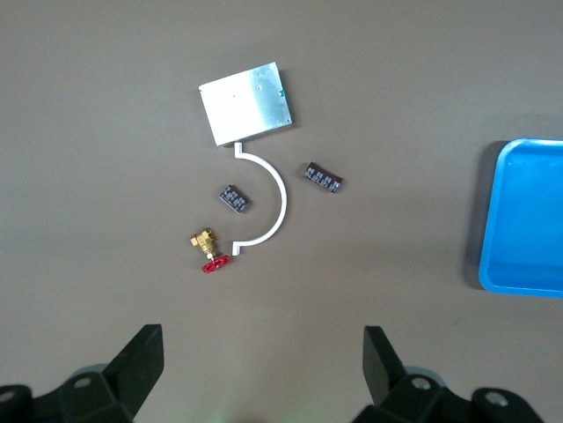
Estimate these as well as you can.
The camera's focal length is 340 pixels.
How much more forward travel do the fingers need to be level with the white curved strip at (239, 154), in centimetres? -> 42.3 cm
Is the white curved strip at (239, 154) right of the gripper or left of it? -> left
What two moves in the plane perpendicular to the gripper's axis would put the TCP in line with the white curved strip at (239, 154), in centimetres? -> 6.6 cm left, then 12.8 cm up
